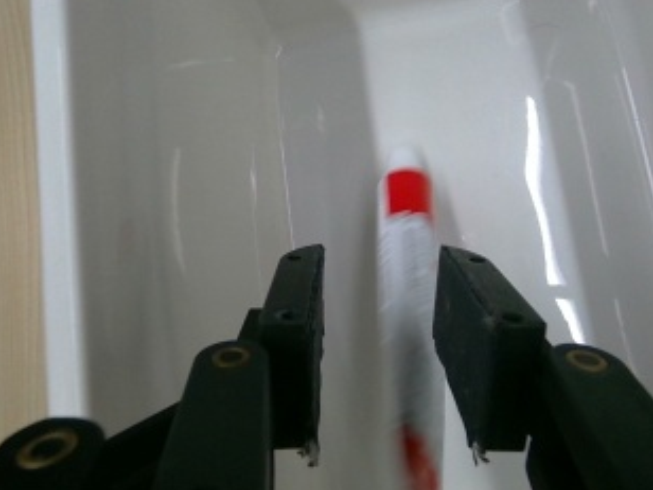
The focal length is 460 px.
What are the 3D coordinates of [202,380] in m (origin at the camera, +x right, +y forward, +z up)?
(-0.017, 0.064, -0.019)

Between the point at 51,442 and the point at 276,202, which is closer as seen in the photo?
the point at 51,442

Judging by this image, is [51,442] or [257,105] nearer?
[51,442]

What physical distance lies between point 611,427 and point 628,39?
0.20 metres

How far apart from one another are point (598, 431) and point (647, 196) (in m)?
0.17

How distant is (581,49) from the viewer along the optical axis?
0.19 metres

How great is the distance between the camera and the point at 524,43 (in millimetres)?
198

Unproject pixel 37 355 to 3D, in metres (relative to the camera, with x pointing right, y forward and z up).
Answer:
(-0.138, 0.220, -0.053)

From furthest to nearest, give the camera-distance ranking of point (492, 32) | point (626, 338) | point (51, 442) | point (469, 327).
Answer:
point (492, 32), point (626, 338), point (469, 327), point (51, 442)

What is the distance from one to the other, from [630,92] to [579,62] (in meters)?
0.02

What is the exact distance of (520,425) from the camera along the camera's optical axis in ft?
0.25

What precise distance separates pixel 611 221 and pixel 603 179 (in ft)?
0.06

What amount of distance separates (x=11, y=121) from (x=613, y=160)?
286mm

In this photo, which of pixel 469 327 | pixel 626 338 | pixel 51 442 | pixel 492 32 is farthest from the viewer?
pixel 492 32

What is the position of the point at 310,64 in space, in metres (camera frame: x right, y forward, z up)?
(-0.007, 0.213, 0.083)

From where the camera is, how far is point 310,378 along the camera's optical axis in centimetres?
7.7

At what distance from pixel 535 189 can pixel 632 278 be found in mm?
51

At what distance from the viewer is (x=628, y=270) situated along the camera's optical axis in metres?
0.18

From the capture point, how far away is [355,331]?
0.20 m

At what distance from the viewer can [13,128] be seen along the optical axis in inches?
9.37

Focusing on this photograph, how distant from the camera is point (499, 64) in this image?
199 millimetres

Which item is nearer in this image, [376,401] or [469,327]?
[469,327]

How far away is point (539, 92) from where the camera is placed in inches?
7.66
